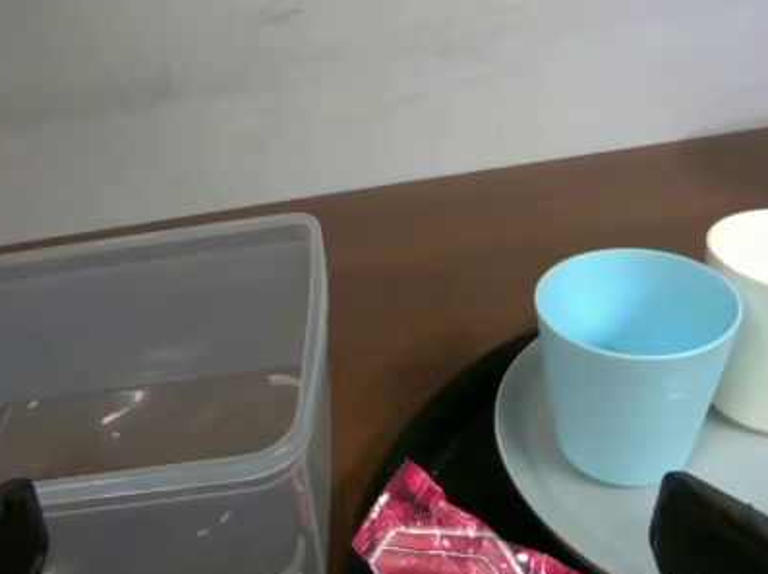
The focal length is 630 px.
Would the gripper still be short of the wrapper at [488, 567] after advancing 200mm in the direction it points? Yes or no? no
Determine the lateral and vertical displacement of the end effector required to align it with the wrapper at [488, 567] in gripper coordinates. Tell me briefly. Shift 52mm to the right and 129mm down.
